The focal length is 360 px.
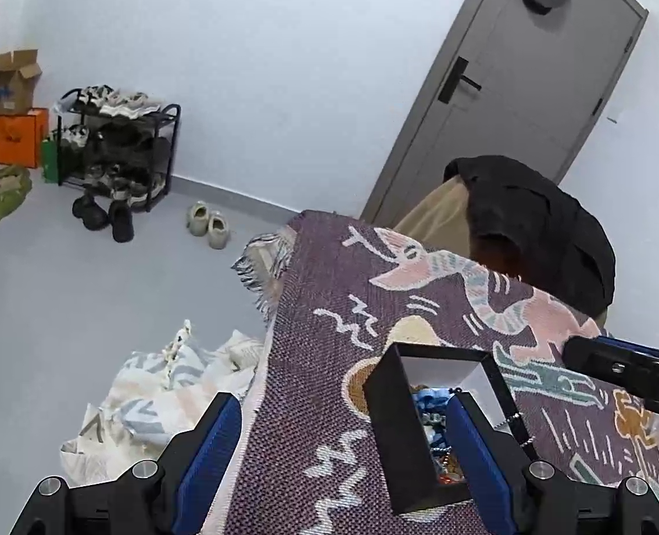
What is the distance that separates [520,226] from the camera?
0.632 meters

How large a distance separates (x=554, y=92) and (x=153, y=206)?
6.704 feet

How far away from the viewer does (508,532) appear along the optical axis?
5.4 centimetres

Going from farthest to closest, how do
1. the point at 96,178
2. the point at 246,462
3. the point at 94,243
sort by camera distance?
the point at 96,178, the point at 94,243, the point at 246,462

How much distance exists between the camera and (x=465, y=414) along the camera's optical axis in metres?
0.093

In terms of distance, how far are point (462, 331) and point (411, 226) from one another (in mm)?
396

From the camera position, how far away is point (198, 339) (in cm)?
116.2

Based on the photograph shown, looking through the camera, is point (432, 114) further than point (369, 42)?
Yes

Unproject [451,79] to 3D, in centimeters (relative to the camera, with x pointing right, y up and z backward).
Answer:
(53.3, 85.4, -138.1)

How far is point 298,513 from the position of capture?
18.4 cm

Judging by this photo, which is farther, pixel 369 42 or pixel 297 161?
pixel 297 161

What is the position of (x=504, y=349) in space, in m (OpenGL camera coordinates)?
(0.219, -0.099, -0.402)

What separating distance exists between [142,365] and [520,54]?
5.909 feet

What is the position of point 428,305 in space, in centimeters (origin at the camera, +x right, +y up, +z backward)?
(12.0, -4.5, -41.9)

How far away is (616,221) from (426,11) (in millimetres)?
1200

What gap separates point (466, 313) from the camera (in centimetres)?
43.5

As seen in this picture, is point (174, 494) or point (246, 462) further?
point (246, 462)

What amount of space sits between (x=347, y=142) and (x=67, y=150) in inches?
56.64

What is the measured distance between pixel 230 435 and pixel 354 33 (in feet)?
5.296

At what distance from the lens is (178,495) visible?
63mm

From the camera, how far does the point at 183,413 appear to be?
0.361 m

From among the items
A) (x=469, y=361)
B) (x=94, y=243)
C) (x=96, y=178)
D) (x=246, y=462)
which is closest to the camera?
(x=246, y=462)

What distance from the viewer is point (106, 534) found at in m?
0.054
